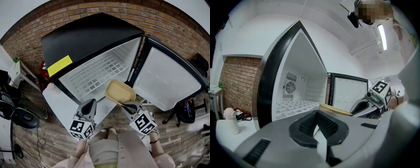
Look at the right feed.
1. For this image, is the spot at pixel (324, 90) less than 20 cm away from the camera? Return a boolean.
false
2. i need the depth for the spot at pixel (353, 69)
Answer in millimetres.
Roughly 1561 mm.
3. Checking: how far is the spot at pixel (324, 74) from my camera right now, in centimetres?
40.2 cm.
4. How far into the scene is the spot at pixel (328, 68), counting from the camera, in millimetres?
It's roughly 978 mm from the lens.
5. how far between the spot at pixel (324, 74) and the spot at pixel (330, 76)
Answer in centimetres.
It comes to 5.5 cm.
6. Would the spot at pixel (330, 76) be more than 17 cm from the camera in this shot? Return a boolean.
true
